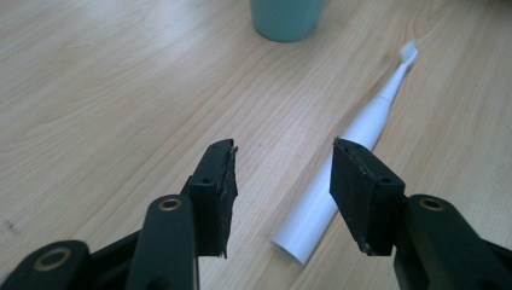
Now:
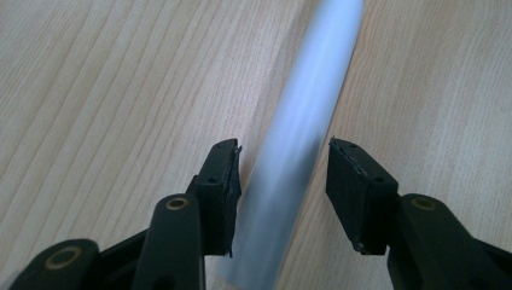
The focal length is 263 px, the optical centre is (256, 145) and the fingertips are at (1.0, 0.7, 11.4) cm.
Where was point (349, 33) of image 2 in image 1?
[376, 129]
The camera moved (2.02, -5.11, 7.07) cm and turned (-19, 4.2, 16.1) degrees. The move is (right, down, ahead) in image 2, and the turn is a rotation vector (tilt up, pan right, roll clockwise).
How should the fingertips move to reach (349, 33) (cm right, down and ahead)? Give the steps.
Same point in image 1: (376, 129)
Lens distortion: small
Without the rotation = (376, 129) rotated by (19, -4.2, -16.1) degrees = (342, 6)
Parallax in y = 6 - 33 = -27 px
Pixels from centre = 6 - 145 = -139 px
Depth = (focal length × move down - pixels from centre × move ahead) / parallax = (263 × (-5.11) - (-139) × 7.07) / (-27) = (-1343.93 - (-982.73)) / (-27) = -361.2 / (-27) = 13.4 cm
Right of the camera = (x - centre x) × depth / focal length = (349 - 256) × 13.4 / 263 = 4.7 cm
Down from the camera = (y - centre y) × depth / focal length = (33 - 145) × 13.4 / 263 = -5.7 cm
Offset = (right, down, depth) - fingertips = (4.7, -5.7, 13.4) - (1.0, 0.7, 11.4) = (3.7, -6.4, 2.0) cm
Would the fingertips close on that exact spot? no
